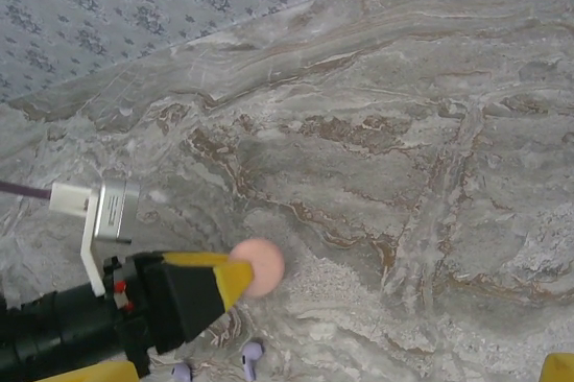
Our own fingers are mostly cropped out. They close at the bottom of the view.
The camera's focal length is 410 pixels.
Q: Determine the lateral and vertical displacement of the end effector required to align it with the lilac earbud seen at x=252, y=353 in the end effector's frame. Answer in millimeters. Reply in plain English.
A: Shift 72 millimetres to the left and 180 millimetres down.
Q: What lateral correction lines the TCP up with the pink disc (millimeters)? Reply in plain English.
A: 62 millimetres to the left, roughly.
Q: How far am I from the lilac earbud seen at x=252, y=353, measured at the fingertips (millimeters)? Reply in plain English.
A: Close to 280 millimetres.
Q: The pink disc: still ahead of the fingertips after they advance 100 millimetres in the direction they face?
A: Yep
